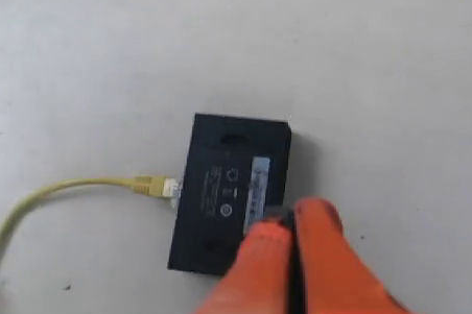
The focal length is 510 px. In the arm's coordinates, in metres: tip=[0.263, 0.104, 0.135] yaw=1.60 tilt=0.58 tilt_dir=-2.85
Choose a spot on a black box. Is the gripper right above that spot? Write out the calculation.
Black box: pixel (239, 154)
Going straight down, the gripper lands at: (337, 229)
Error right in the image: about -0.051 m
Error up in the image: about 0.039 m
Image right, in the arm's axes = (cos(yaw), sin(yaw)) = (cos(1.60), sin(1.60)) = (-0.029, 1.000)
Image up, in the arm's axes = (-sin(yaw), cos(yaw)) = (-1.000, -0.029)
Move = error right * image right + error up * image up = -0.051 * (-0.029, 1.000) + 0.039 * (-1.000, -0.029) = (-0.038, -0.052) m
Target = tip + move = (0.263, 0.104) + (-0.038, -0.052) = (0.225, 0.052) m
Distance to move = sqrt((-0.038)^2 + (-0.052)^2) = 0.064 m
Lined up (within 0.02 m)? 0.064 >= 0.02, so no
